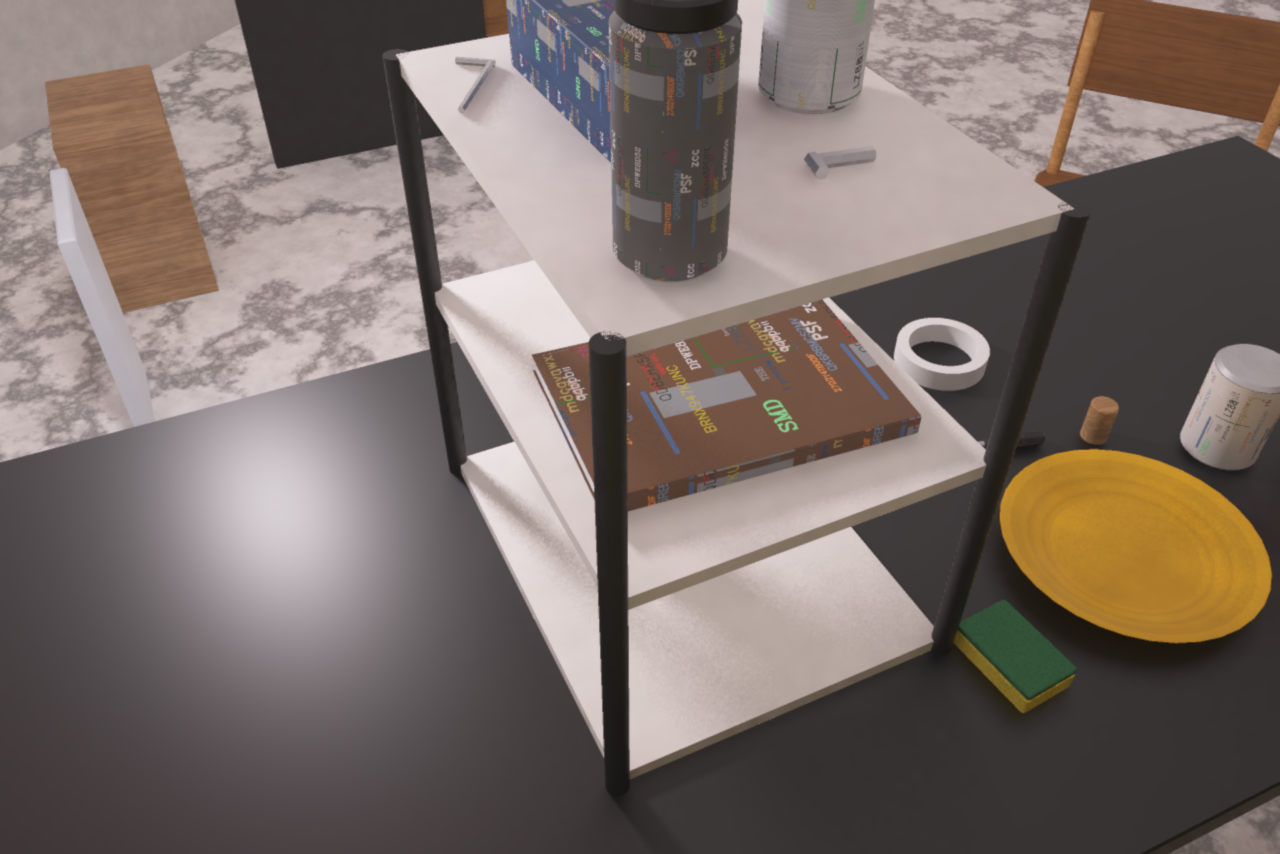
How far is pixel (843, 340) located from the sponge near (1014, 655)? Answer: 30.0 centimetres
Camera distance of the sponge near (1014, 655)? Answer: 90.5 centimetres
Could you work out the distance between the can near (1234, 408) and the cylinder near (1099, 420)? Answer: 12.1 centimetres
